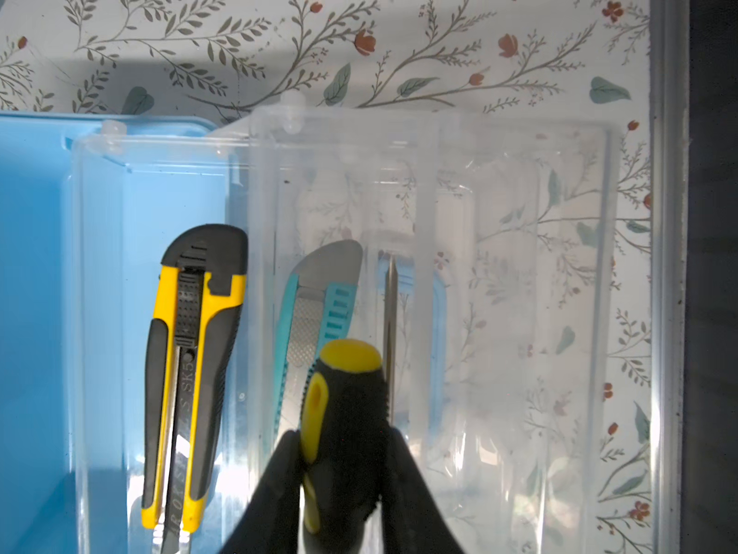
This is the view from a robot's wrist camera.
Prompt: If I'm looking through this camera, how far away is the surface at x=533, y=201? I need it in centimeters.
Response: That's 24.6cm.

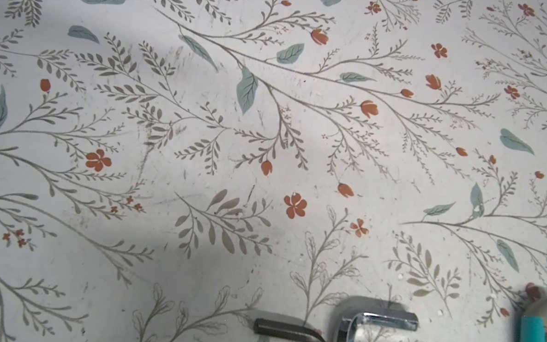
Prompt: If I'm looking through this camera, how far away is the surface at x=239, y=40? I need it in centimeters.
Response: That's 26.1cm.

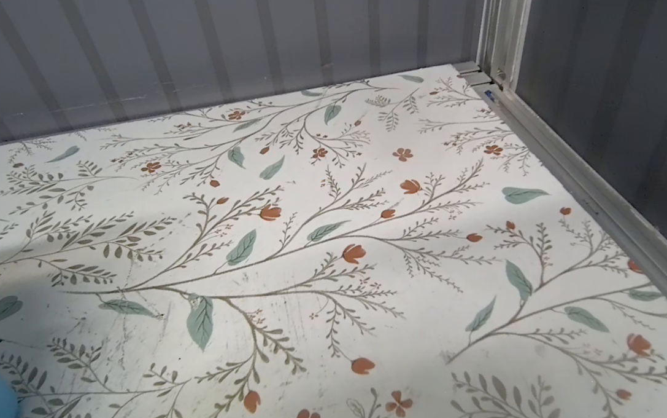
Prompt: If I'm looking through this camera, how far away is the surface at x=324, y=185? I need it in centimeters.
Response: That's 32.4cm.

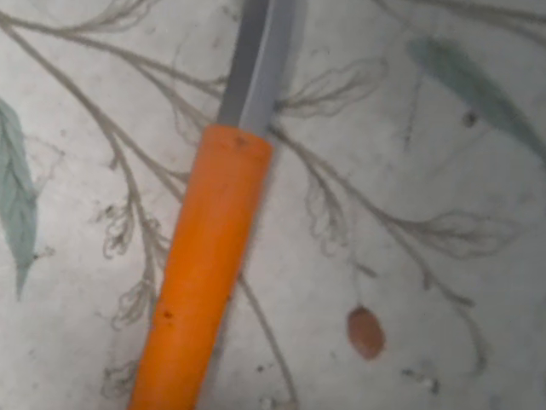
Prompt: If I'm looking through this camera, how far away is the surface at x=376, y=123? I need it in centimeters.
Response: That's 10.1cm.

